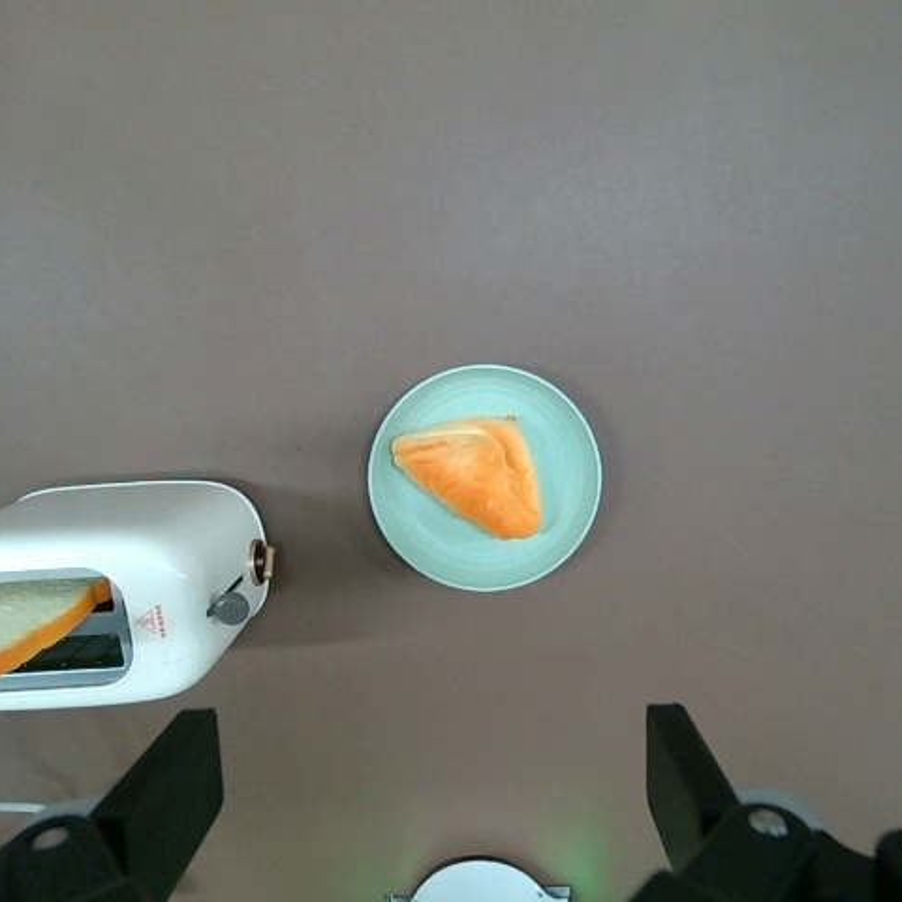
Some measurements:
fingertips → the button at pixel (228,607): 40 centimetres
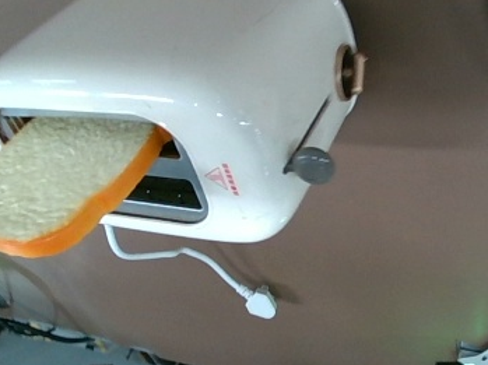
fingertips → the toaster button: 15 centimetres
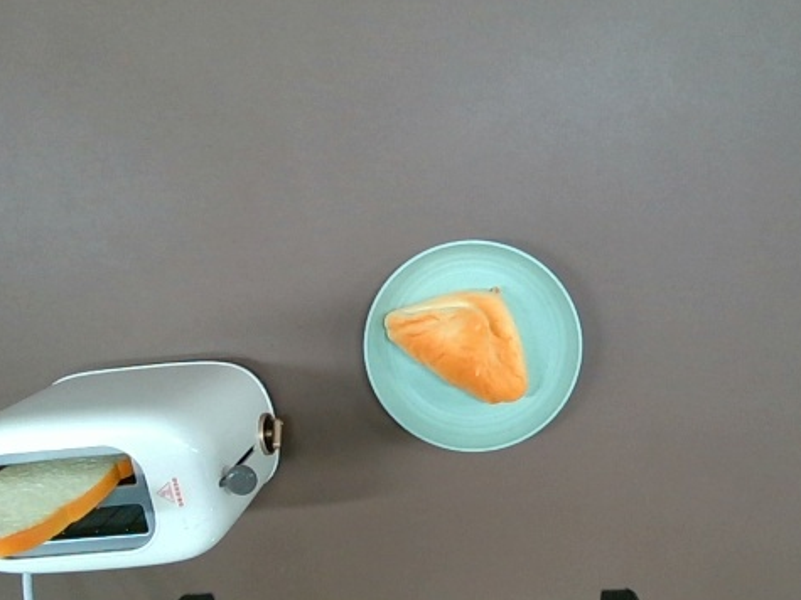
fingertips → the toaster button at pixel (240,479): 38 centimetres
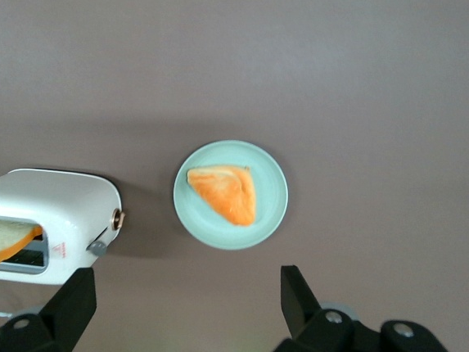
fingertips → the toaster button at pixel (98,245): 34 centimetres
